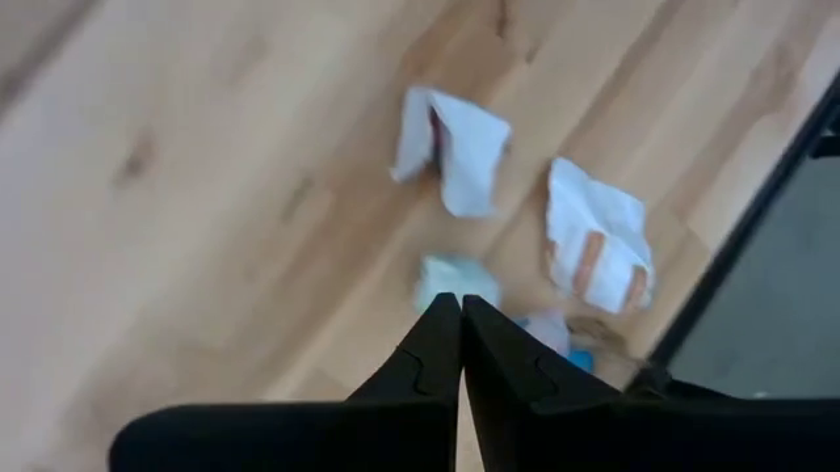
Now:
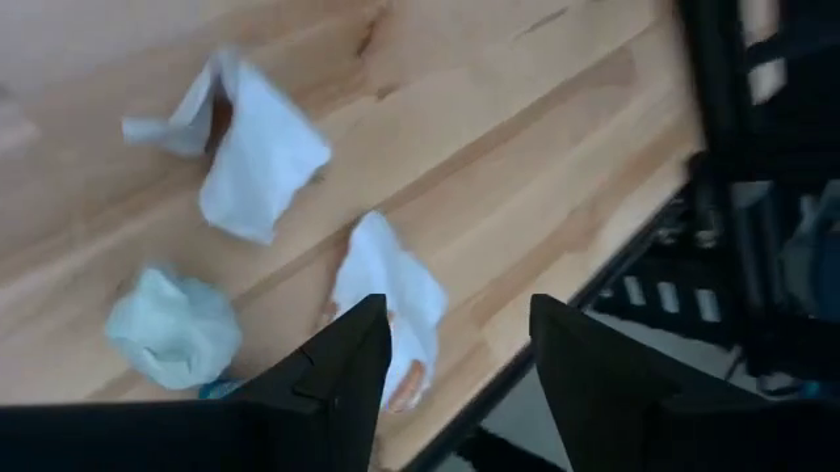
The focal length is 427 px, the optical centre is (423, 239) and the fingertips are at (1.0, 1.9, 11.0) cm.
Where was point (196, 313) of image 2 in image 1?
[467, 277]
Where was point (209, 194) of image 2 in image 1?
[448, 198]
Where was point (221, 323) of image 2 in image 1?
[483, 279]
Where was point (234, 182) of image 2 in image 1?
[461, 182]
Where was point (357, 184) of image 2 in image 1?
[536, 140]
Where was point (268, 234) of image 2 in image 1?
[490, 207]
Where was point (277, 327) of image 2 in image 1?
[518, 271]
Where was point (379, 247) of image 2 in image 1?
[573, 183]
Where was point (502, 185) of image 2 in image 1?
[666, 84]
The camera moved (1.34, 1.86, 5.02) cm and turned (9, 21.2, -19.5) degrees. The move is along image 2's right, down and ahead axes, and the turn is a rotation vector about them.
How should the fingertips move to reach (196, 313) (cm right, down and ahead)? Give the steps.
In image 1: (467, 277)
Lens distortion: small
Corrected for the turn = (467, 277) rotated by (-9, -21.2, 19.5) degrees = (279, 334)
Parallax in x = 279 - 196 = 83 px
Pixels from centre = 279 - 423 = -144 px
Depth = (focal length * move right - pixels from centre * move ahead) / parallax = (427 * 1.34 - (-144) * 5.02) / 83 = (572.18 - (-722.88)) / 83 = 1295.06 / 83 = 15.6 cm
Right of the camera = (x - centre x) * depth / focal length = (196 - 423) * 15.6 / 427 = -8.3 cm
Down from the camera = (y - centre y) * depth / focal length = (313 - 239) * 15.6 / 427 = 2.7 cm
From the fingertips = (right, down, depth) - fingertips = (-8.3, 2.7, 15.6) - (1.0, 1.9, 11.0) = (-9.3, 0.8, 4.6) cm
Would the fingertips close on that exact spot? no
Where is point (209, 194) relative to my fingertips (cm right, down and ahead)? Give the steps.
In image 1: (448, 198)
Lens distortion: small
Corrected for the turn = (448, 198) rotated by (-9, -21.2, 19.5) degrees = (290, 248)
Parallax in x = 290 - 209 = 81 px
Pixels from centre = 290 - 423 = -133 px
Depth = (focal length * move right - pixels from centre * move ahead) / parallax = (427 * 1.34 - (-133) * 5.02) / 81 = (572.18 - (-667.66)) / 81 = 1239.84 / 81 = 15.3 cm
Right of the camera = (x - centre x) * depth / focal length = (209 - 423) * 15.3 / 427 = -7.7 cm
Down from the camera = (y - centre y) * depth / focal length = (194 - 239) * 15.3 / 427 = -1.6 cm
From the fingertips = (right, down, depth) - fingertips = (-7.7, -1.6, 15.3) - (1.0, 1.9, 11.0) = (-8.7, -3.5, 4.3) cm
Would the fingertips close on that exact spot? no
